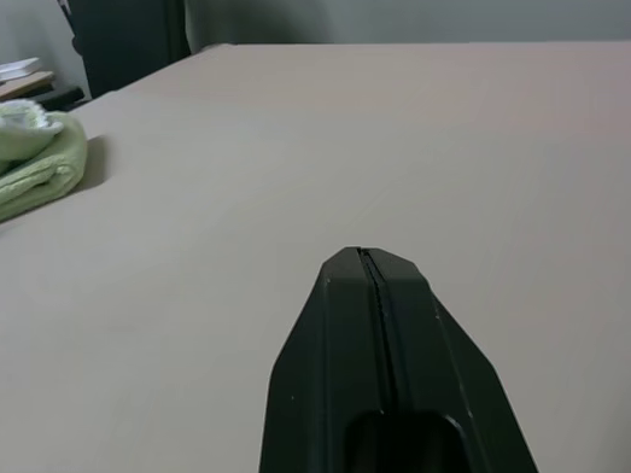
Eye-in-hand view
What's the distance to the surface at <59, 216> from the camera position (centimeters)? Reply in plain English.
The surface at <59, 216> is at a depth of 38.5 centimeters.

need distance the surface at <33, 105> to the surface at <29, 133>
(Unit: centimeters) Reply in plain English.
The surface at <33, 105> and the surface at <29, 133> sit about 6.0 centimeters from each other.

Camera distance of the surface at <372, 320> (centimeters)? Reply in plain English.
The surface at <372, 320> has a depth from the camera of 6.8 centimeters.

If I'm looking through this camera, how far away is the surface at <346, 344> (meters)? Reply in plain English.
The surface at <346, 344> lies at roughly 0.065 meters from the camera.

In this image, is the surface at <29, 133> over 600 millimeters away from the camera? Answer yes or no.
No

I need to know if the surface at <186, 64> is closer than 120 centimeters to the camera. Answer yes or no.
Yes

